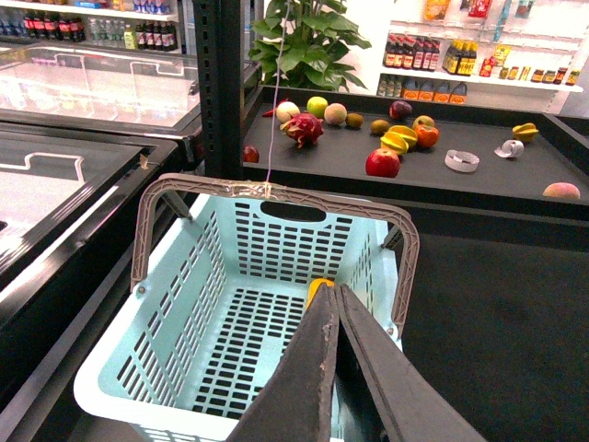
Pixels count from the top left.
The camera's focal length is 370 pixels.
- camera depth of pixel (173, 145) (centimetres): 80
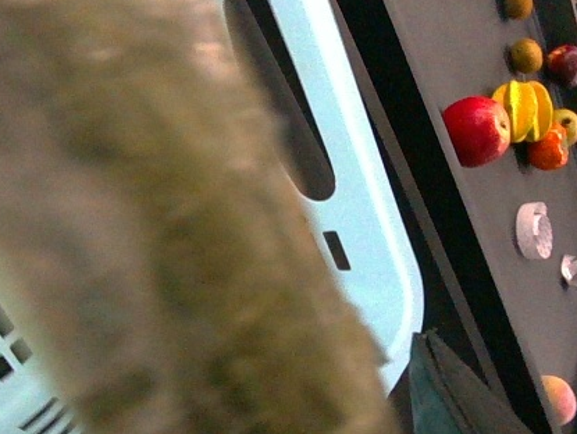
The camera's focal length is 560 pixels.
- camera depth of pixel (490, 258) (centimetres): 69
